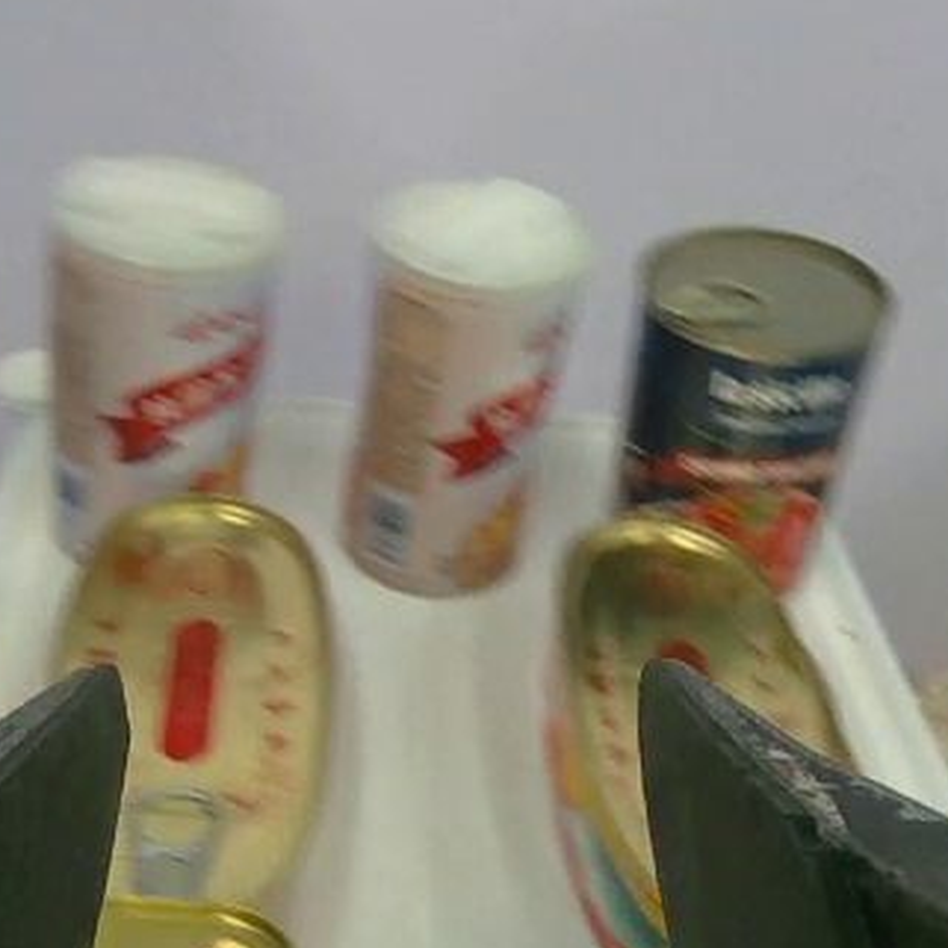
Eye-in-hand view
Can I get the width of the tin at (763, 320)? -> 6.6 cm or so.
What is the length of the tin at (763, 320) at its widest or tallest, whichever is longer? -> 9.7 cm or so.
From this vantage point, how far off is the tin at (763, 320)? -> That's 33.8 cm.
